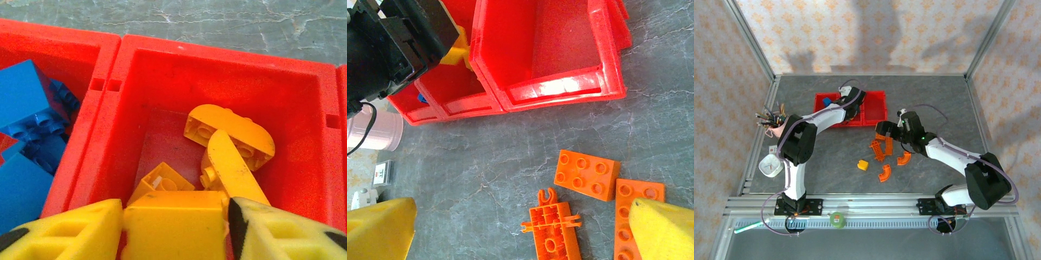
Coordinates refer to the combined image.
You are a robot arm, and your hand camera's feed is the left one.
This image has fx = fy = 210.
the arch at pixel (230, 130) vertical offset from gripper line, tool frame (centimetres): up 0.8
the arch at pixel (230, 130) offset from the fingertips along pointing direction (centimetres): 6.5
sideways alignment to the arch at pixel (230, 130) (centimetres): right 3.9
